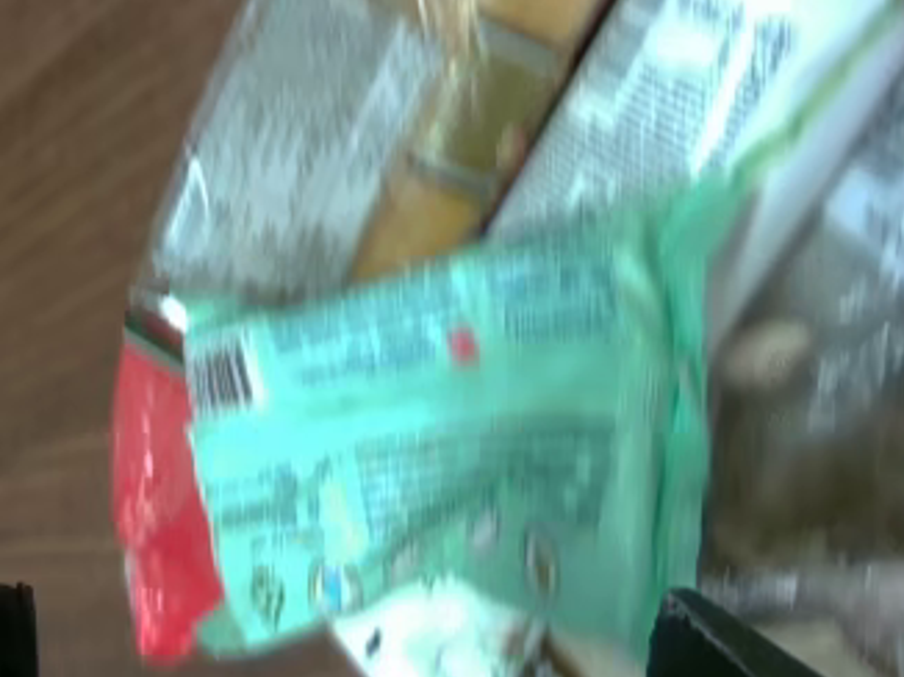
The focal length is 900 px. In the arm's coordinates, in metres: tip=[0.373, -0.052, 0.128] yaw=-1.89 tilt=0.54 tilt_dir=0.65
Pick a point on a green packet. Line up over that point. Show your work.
Green packet: at (447, 431)
Spot straight below the gripper: (512, 467)
Gap right in the picture ~ -0.014 m
Gap up in the picture ~ 0.004 m
Picture right, in the arm's axes = (cos(yaw), sin(yaw)) = (cos(-1.89), sin(-1.89)) = (-0.314, -0.949)
Picture up, in the arm's axes = (-sin(yaw), cos(yaw)) = (0.949, -0.314)
Move = gap right * picture right + gap up * picture up = -0.014 * (-0.314, -0.949) + 0.004 * (0.949, -0.314) = (0.008, 0.012) m
Goal = tip + move = (0.373, -0.052) + (0.008, 0.012) = (0.381, -0.040) m
Distance to move = sqrt(0.008**2 + 0.012**2) = 0.014 m
Lined up before moving (within 0.02 m)? 0.014 < 0.02, so yes
